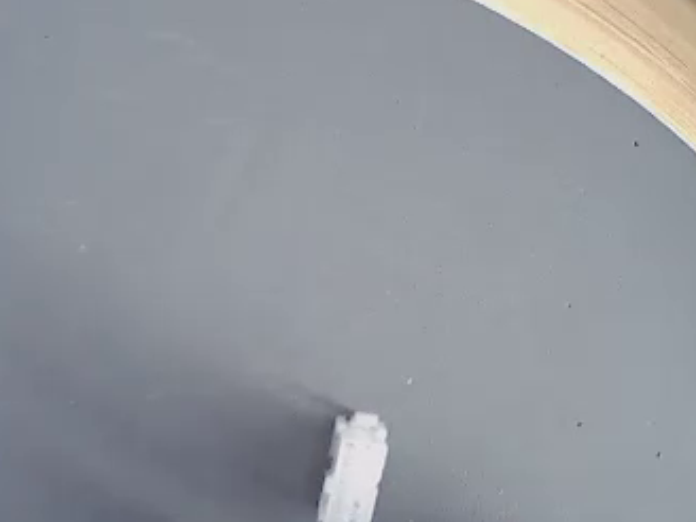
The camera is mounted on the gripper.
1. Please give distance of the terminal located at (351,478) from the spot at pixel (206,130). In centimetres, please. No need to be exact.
Around 9 centimetres.
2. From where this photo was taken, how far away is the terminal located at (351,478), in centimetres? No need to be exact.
Around 12 centimetres.
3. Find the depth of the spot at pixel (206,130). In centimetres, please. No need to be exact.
Around 15 centimetres.
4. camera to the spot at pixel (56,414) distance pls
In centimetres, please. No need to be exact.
Around 14 centimetres.
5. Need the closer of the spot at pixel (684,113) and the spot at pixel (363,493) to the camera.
The spot at pixel (363,493).
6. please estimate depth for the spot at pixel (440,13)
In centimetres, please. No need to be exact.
Around 15 centimetres.
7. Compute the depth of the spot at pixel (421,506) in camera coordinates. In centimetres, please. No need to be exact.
Around 14 centimetres.
